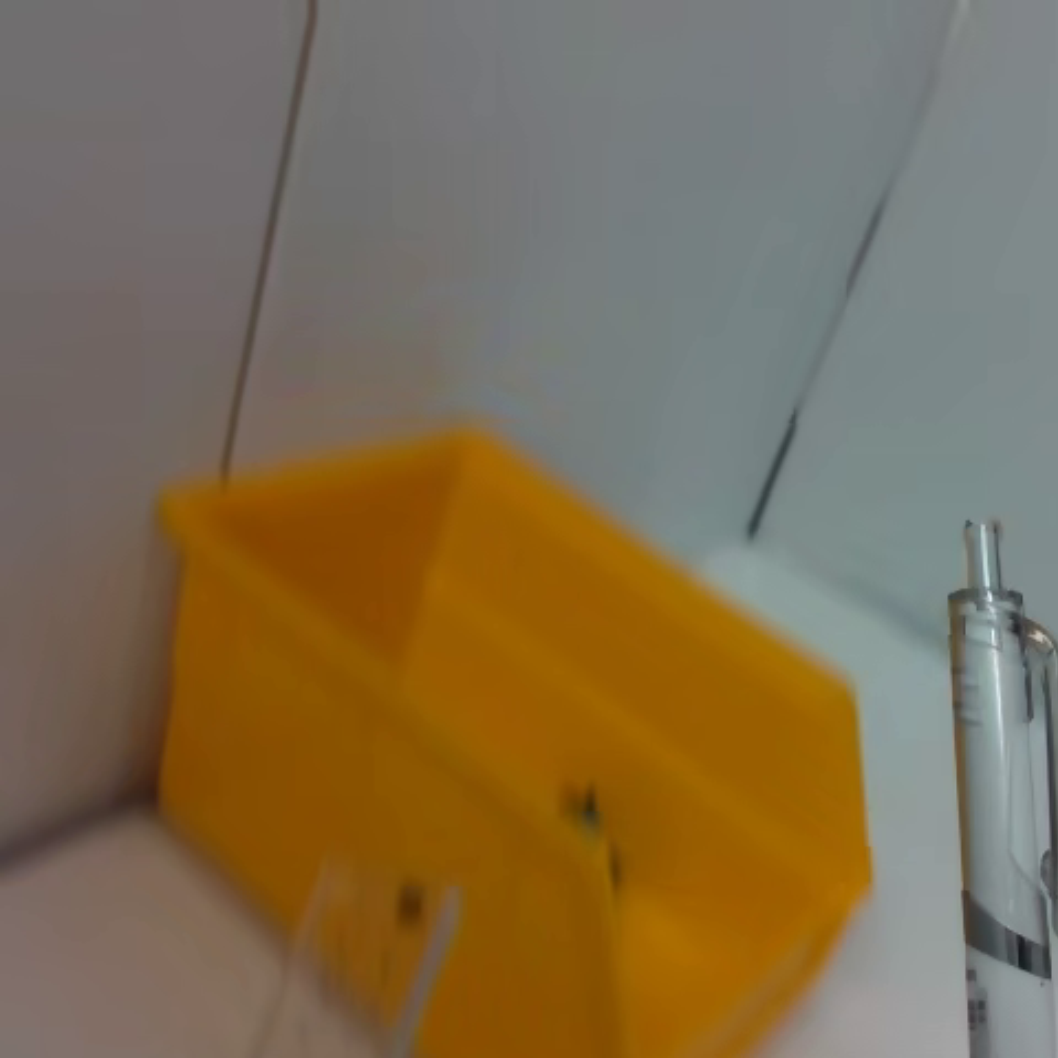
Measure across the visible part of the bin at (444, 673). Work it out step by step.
Actual size ≈ 24.3 cm
Opposite edges: (181, 549), (803, 986)
Size in the image = √((803 − 181)² + (986 − 549)²) = 760 px
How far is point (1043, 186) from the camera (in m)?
0.677
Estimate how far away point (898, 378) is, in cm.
74.5
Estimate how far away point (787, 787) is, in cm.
46.4
